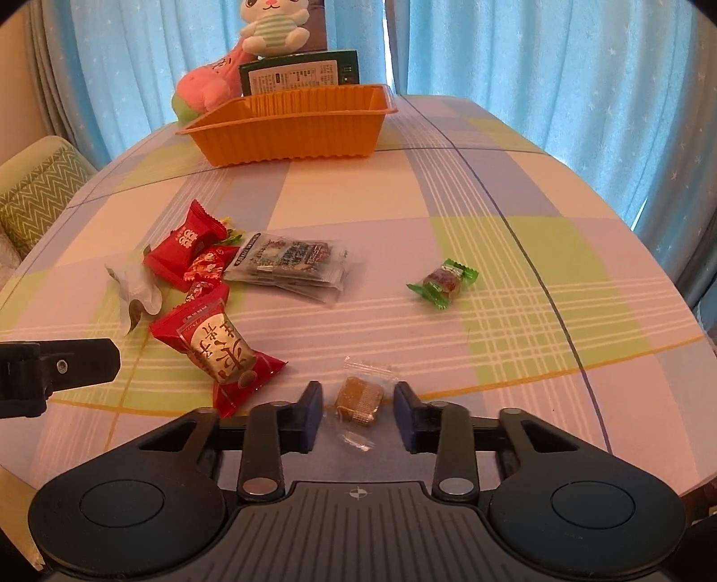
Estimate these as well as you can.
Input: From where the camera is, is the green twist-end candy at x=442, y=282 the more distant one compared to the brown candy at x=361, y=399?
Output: yes
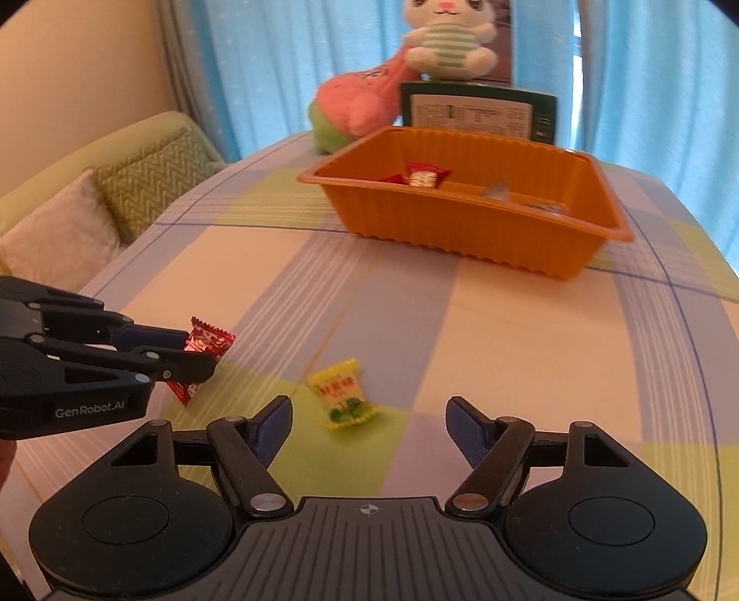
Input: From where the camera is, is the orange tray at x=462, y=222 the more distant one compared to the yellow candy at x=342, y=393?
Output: yes
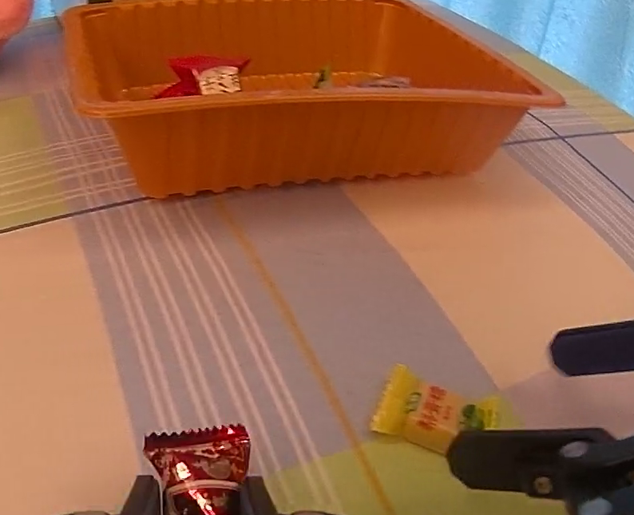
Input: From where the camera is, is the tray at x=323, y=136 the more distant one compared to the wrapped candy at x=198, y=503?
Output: yes
